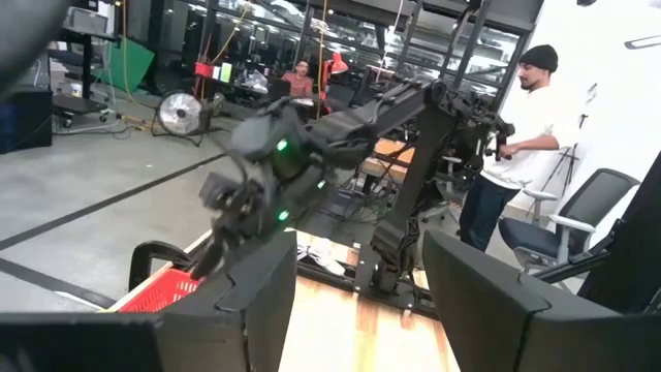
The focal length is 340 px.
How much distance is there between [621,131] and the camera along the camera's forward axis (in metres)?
3.370

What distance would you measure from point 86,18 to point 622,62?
5.432 m

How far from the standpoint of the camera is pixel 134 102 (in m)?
4.424

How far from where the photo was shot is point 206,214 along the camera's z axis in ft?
8.378

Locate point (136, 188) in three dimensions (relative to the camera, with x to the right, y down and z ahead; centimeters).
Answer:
(-154.9, -0.5, 263.1)

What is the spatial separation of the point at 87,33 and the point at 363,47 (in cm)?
300.3

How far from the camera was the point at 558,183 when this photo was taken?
408.1cm

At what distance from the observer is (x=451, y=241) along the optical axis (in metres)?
0.095

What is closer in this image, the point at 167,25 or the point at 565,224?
the point at 565,224

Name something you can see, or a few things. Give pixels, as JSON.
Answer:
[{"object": "person", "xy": [516, 135]}]

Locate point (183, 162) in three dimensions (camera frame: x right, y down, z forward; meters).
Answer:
(-1.515, -0.268, 3.384)

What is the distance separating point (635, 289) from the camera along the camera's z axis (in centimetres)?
54.9

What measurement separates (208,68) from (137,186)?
189.3 cm

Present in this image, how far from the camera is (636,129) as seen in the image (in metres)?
3.254

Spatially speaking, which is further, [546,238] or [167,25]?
[167,25]

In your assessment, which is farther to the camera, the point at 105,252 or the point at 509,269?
the point at 105,252

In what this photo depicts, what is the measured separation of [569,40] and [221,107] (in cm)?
431.7

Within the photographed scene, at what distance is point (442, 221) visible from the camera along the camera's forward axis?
3497 millimetres
